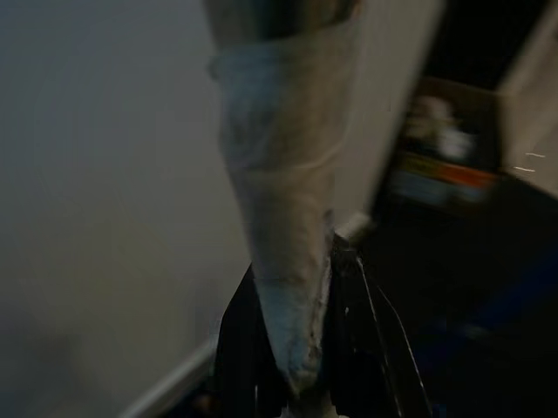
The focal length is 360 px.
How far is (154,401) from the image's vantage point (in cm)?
61.4

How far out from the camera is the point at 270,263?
62 millimetres

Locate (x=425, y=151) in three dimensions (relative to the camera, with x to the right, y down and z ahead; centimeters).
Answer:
(38.5, -15.3, 95.2)

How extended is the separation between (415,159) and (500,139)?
27.4cm

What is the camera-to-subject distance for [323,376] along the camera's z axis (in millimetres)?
71

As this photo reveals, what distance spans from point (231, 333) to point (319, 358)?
0.059 ft

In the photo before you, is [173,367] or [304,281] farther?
[173,367]

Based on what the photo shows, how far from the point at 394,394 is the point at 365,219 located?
2.783 feet

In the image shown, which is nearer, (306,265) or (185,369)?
(306,265)

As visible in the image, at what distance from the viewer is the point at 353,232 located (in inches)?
34.19

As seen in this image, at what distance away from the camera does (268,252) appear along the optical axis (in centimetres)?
6.1

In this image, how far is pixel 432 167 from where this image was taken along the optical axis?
2.925 feet

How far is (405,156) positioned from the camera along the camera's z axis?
894 millimetres

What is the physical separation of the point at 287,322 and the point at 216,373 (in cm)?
1.5

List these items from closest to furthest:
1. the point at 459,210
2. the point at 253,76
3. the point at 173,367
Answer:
the point at 253,76 < the point at 173,367 < the point at 459,210

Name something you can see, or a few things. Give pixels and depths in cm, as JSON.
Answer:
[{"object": "broom stick", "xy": [287, 260], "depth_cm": 6.1}]

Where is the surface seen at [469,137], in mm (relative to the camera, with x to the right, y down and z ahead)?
(513, -194, 967)

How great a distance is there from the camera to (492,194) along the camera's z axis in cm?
89.1
